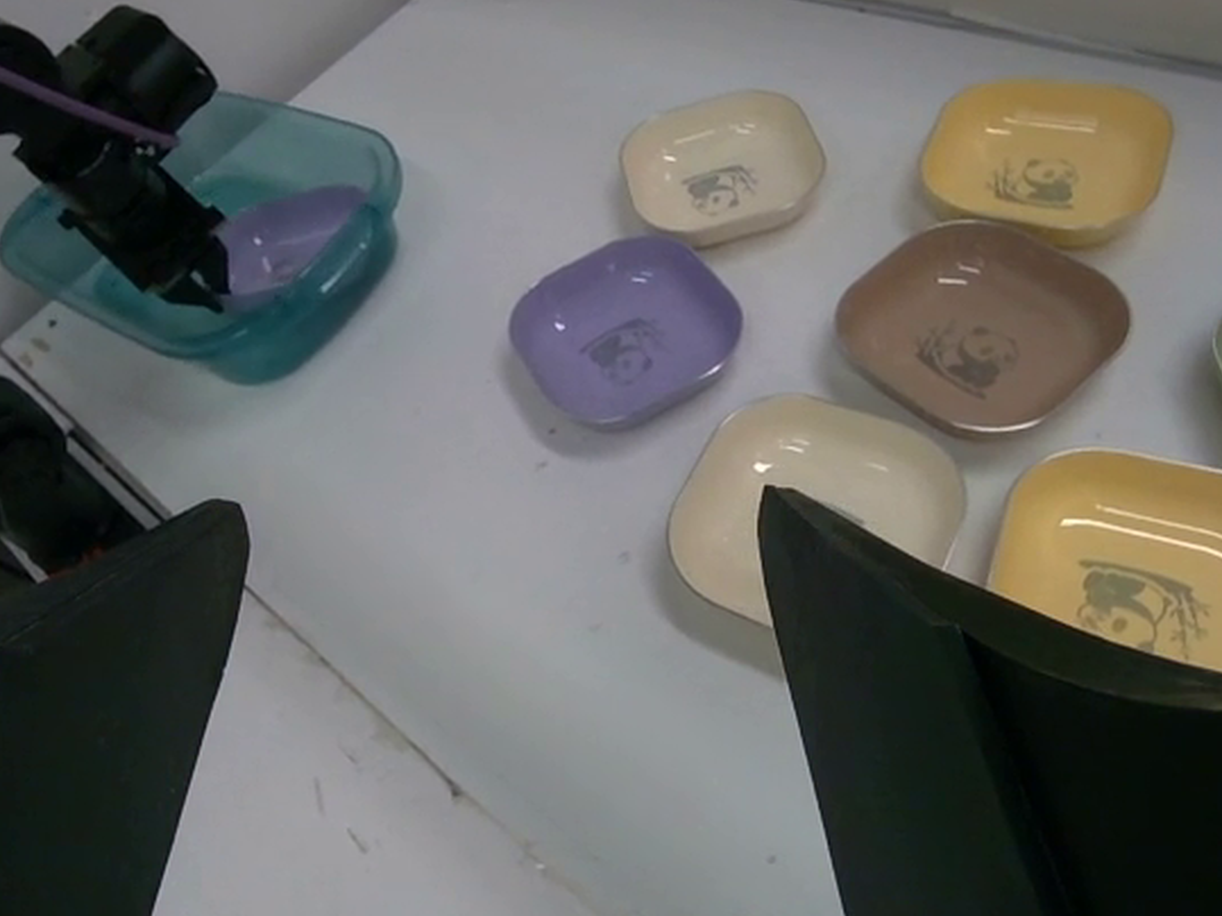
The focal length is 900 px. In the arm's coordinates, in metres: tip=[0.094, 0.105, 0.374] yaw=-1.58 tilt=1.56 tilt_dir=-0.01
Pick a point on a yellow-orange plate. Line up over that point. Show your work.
Yellow-orange plate: at (1125, 545)
Going straight down, the gripper lands at: (721, 903)
Offset right in the image ≈ 0.231 m
Offset up in the image ≈ 0.150 m
Image right, in the arm's axes = (cos(yaw), sin(yaw)) = (cos(-1.58), sin(-1.58)) = (-0.009, -1.000)
Image up, in the arm's axes = (-sin(yaw), cos(yaw)) = (1.000, -0.009)
Move = offset right · image right + offset up · image up = 0.231 · (-0.009, -1.000) + 0.150 · (1.000, -0.009) = (0.148, -0.232) m
Goal = tip + move = (0.094, 0.105) + (0.148, -0.232) = (0.242, -0.127) m
Length of the move = √(0.148² + (-0.232)²) = 0.275 m
Already lined up (within 0.02 m)? 0.275 ≥ 0.02, so no
